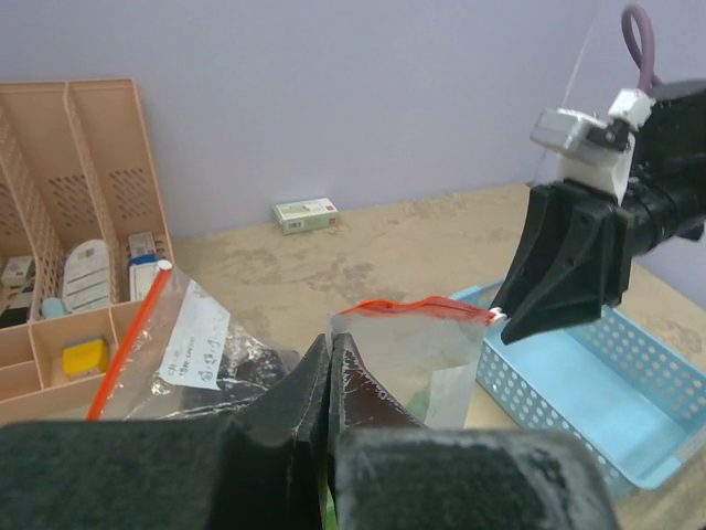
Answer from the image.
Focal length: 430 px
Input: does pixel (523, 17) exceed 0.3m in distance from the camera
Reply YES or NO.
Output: YES
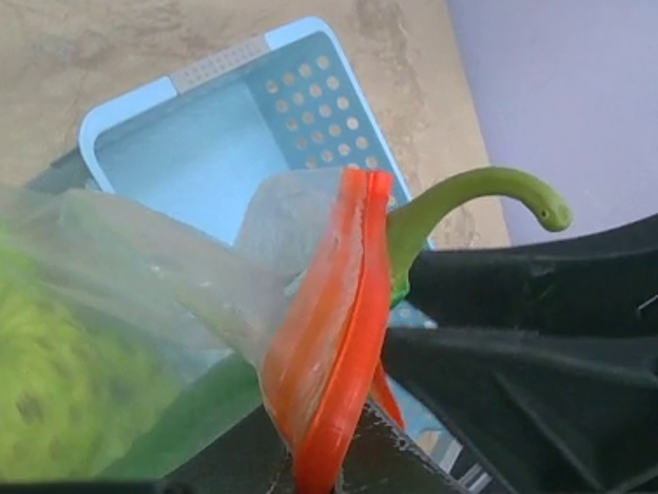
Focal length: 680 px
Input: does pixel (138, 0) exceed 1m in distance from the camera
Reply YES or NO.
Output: NO
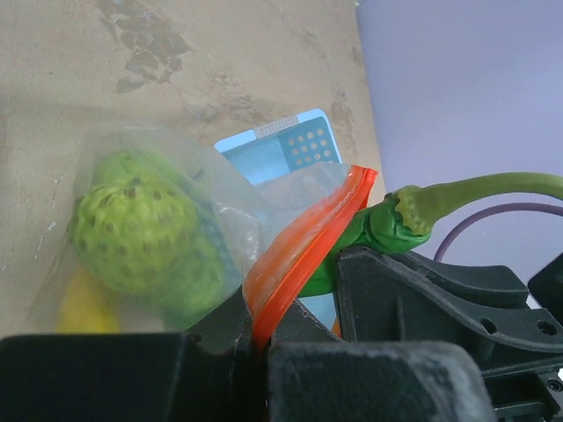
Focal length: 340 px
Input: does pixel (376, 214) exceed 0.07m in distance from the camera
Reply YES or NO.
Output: YES
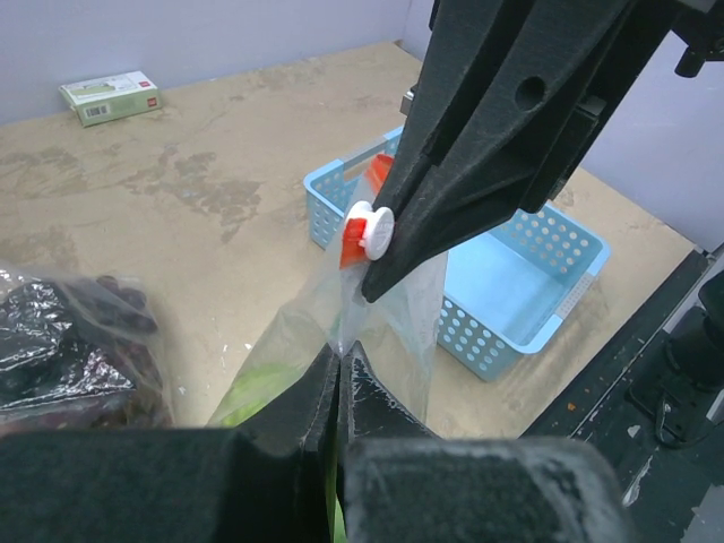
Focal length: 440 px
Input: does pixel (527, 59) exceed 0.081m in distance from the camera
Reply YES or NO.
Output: YES
